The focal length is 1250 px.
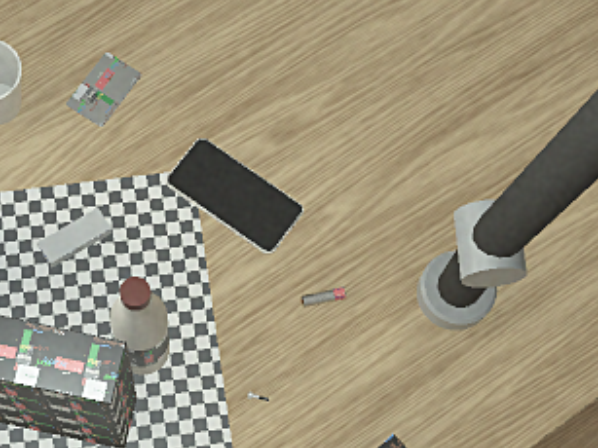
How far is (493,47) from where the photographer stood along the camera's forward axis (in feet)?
5.20

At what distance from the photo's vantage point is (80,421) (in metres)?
1.26

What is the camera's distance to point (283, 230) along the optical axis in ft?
4.83

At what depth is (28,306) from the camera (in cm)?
142.2

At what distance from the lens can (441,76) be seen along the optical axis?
1566mm

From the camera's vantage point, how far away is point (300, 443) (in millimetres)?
1396
